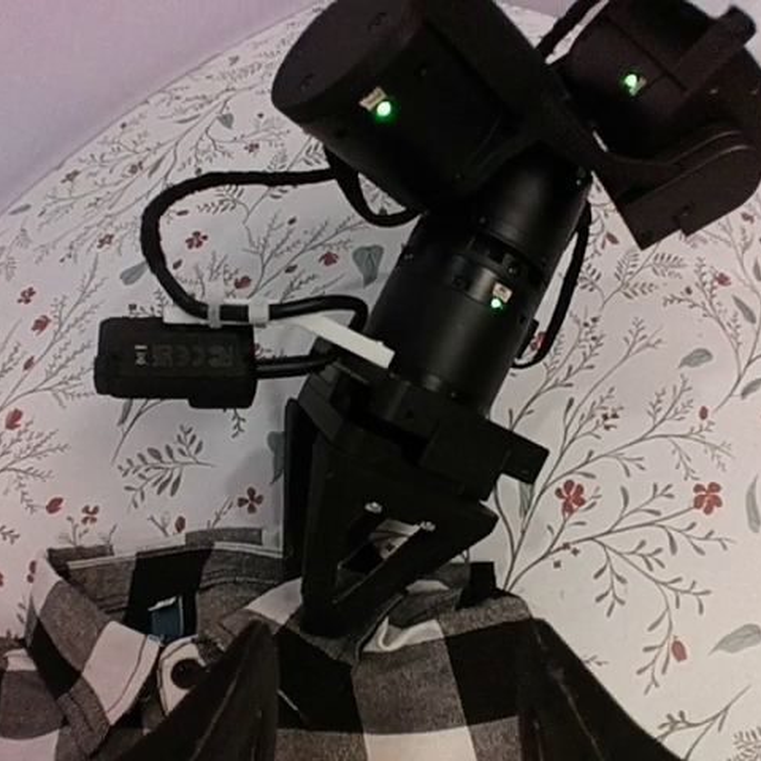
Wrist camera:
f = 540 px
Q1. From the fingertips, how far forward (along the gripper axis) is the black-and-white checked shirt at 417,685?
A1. 5.2 cm

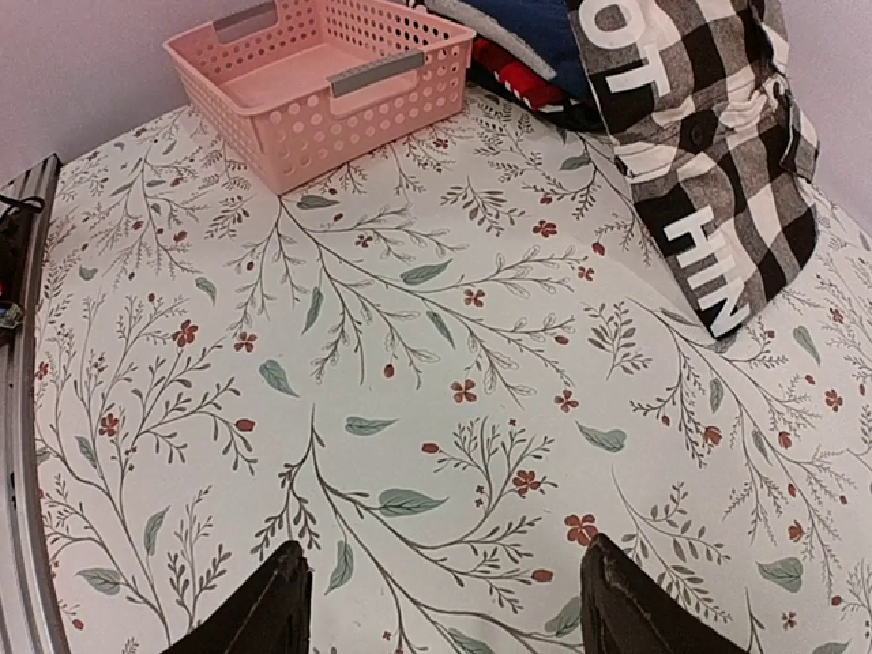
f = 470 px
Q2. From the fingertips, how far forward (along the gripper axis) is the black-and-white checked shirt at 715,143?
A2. 20.3 cm

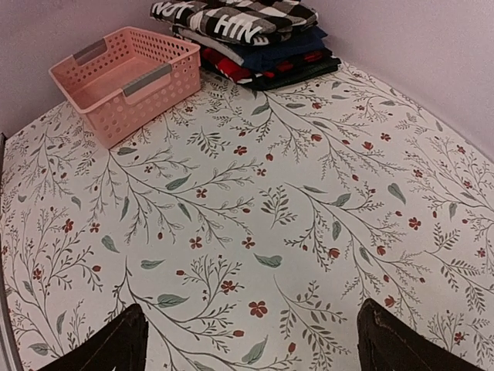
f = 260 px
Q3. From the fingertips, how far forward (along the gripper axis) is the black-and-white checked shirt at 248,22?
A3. 33.4 cm

